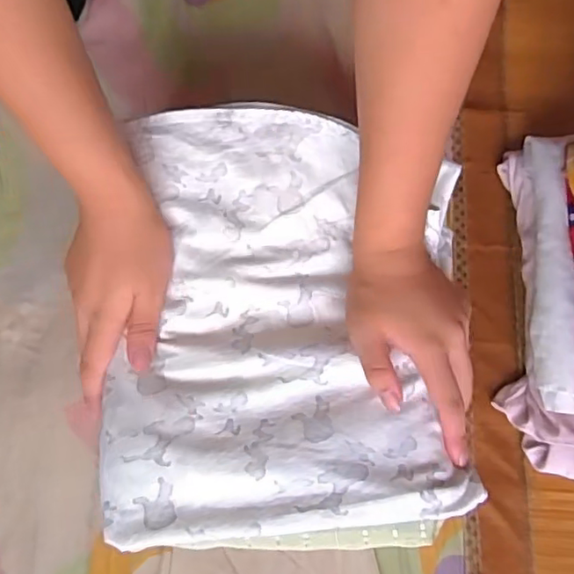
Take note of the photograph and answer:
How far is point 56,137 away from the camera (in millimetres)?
387

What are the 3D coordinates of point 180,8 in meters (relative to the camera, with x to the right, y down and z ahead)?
(-0.105, -0.275, 0.611)

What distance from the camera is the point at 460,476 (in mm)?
402

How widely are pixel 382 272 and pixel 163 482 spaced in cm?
20.4

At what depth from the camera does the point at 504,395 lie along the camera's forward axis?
1.630ft

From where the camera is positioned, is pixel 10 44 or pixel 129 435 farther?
pixel 129 435

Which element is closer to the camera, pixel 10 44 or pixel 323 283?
pixel 10 44

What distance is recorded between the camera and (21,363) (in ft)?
1.734

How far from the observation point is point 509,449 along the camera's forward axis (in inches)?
19.45

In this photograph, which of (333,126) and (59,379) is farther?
(59,379)

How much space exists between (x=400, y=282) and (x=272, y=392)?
11.7 centimetres

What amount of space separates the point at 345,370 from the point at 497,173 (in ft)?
0.881

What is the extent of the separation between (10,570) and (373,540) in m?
0.296

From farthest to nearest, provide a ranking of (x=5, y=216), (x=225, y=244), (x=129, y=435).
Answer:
(x=5, y=216)
(x=225, y=244)
(x=129, y=435)

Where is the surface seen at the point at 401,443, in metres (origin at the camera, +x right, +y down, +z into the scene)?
(0.078, 0.107, 0.401)

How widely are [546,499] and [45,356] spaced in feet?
1.466

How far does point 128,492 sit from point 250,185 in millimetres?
232

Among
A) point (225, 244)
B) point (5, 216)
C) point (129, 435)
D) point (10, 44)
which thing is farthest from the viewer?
point (5, 216)

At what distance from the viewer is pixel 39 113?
0.378 metres

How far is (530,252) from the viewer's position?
1.686ft

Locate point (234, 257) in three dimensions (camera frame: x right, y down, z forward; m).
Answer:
(-0.038, -0.021, 0.439)

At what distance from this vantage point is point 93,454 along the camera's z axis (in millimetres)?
505

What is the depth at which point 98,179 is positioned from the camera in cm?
39.9
